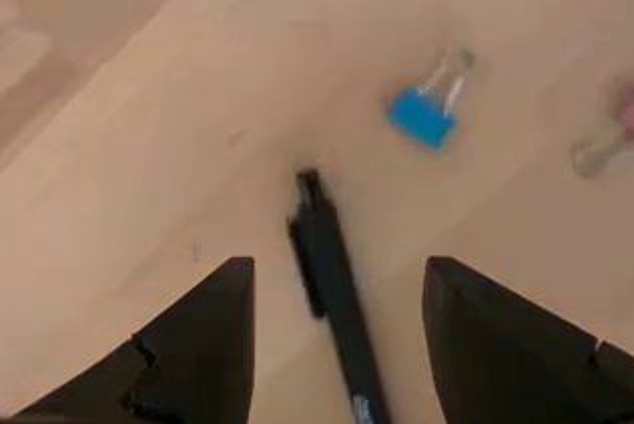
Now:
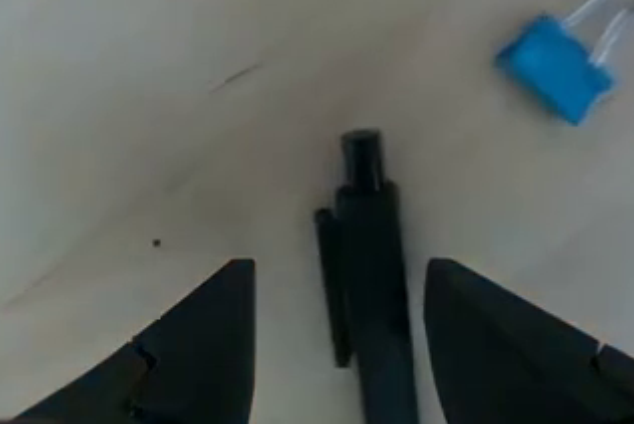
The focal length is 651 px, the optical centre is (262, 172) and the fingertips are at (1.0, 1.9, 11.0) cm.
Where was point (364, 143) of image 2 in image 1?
[309, 177]
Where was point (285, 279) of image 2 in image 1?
[274, 266]
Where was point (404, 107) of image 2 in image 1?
[333, 151]
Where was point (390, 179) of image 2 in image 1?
[329, 198]
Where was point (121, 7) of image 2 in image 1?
[161, 108]
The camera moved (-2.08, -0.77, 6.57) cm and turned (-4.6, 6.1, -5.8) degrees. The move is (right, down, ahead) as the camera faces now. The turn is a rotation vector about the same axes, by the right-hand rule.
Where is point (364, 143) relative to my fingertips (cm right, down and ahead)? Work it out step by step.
Match in image 1: (309, 177)
Lens distortion: small
With the camera's turn undone = (309, 177) rotated by (4.6, -6.1, 5.8) degrees = (242, 126)
Parallax in x = 242 − 364 = -122 px
Pixels from centre = 242 − 262 = -20 px
Depth = (focal length × move right − pixels from centre × move ahead) ÷ parallax = (651 × (-2.08) − (-20) × 6.57) ÷ (-122) = (-1354.08 − (-131.4)) ÷ (-122) = -1222.68 ÷ (-122) = 10.0 cm
Right of the camera = (x − centre x) × depth ÷ focal length = (364 − 262) × 10.0 ÷ 651 = 1.6 cm
Down from the camera = (y − centre y) × depth ÷ focal length = (143 − 172) × 10.0 ÷ 651 = -0.4 cm
From the fingertips = (right, down, depth) − fingertips = (1.6, -0.4, 10.0) − (1.0, 1.9, 11.0) = (0.6, -2.3, -1.0) cm
Would closing now pinch that exact spot? no
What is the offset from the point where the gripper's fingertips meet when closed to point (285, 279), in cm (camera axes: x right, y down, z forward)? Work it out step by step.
Match in image 1: (274, 266)
Lens distortion: small
With the camera's turn undone = (274, 266) rotated by (4.6, -6.1, 5.8) degrees = (198, 211)
Parallax in x = 198 − 285 = -87 px
Pixels from centre = 198 − 262 = -64 px
Depth = (focal length × move right − pixels from centre × move ahead) ÷ parallax = (651 × (-2.08) − (-64) × 6.57) ÷ (-87) = (-1354.08 − (-420.48)) ÷ (-87) = -933.6 ÷ (-87) = 10.7 cm
Right of the camera = (x − centre x) × depth ÷ focal length = (285 − 262) × 10.7 ÷ 651 = 0.4 cm
Down from the camera = (y − centre y) × depth ÷ focal length = (279 − 172) × 10.7 ÷ 651 = 1.8 cm
From the fingertips = (right, down, depth) − fingertips = (0.4, 1.8, 10.7) − (1.0, 1.9, 11.0) = (-0.6, -0.1, -0.3) cm
Would closing now pinch that exact spot? yes
